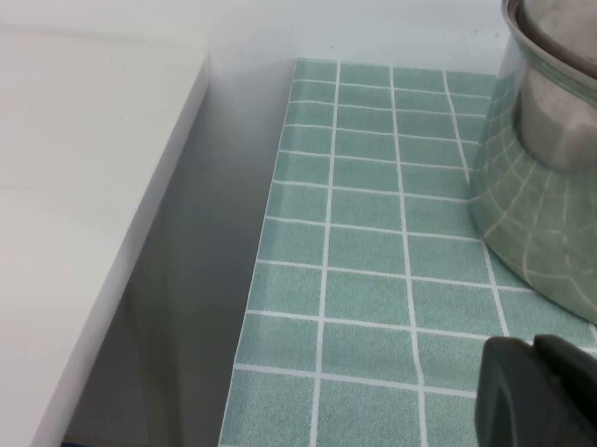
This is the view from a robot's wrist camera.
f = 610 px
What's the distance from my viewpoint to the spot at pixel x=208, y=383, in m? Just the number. 0.895
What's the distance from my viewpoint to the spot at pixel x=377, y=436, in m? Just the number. 0.264
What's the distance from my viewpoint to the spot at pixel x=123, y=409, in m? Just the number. 0.879
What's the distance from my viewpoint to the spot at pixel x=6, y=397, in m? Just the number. 0.275
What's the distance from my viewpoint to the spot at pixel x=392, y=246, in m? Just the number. 0.366
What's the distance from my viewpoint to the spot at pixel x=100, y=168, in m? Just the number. 0.418
